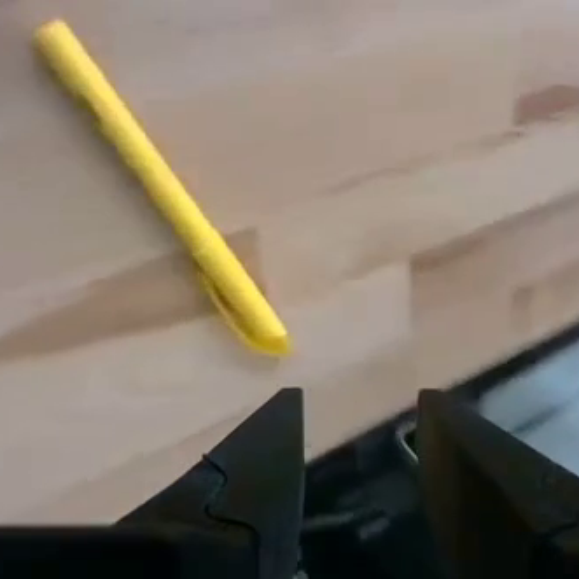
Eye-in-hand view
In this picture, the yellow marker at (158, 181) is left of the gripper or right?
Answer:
left
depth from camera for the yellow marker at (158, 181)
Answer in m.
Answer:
Looks like 0.18 m.
